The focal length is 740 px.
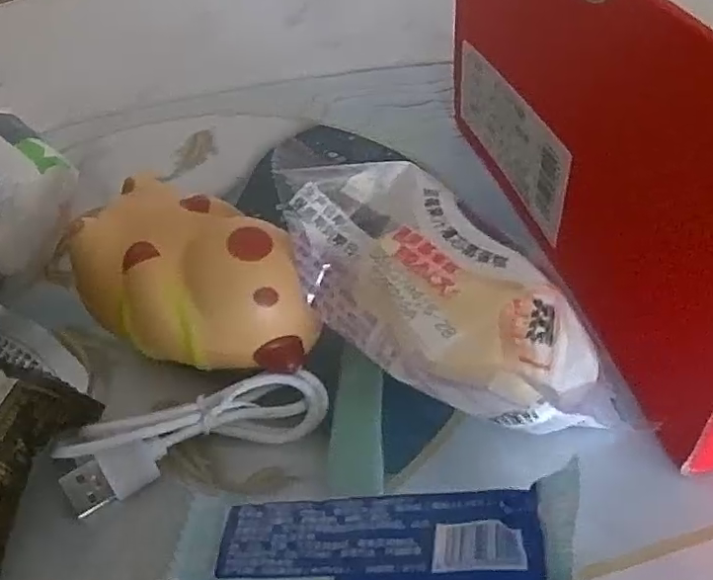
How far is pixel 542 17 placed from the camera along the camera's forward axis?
0.223 m

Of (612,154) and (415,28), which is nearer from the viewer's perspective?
(612,154)

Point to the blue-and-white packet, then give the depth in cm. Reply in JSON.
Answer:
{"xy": [384, 573], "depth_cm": 12.8}

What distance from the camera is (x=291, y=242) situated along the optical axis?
0.194 meters

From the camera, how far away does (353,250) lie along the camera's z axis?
0.183m

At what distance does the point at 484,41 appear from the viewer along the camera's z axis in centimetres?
27.7

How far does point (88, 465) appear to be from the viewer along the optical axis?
18.3cm

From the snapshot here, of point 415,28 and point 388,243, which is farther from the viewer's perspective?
point 415,28

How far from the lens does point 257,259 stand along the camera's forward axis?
187 millimetres

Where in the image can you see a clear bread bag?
(443,311)

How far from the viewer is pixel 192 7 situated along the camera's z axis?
1.593 feet

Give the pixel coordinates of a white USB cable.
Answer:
(206,425)

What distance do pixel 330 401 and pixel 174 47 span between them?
0.309 m

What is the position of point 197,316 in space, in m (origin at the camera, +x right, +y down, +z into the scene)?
(-0.041, 0.006, 0.189)

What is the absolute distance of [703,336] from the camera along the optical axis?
165mm

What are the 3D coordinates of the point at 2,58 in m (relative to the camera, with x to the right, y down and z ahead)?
(-0.244, -0.170, 0.456)

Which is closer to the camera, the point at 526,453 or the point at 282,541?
the point at 282,541

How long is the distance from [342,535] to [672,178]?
0.381 feet

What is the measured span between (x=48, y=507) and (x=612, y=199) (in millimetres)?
180

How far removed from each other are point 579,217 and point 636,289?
0.129 feet
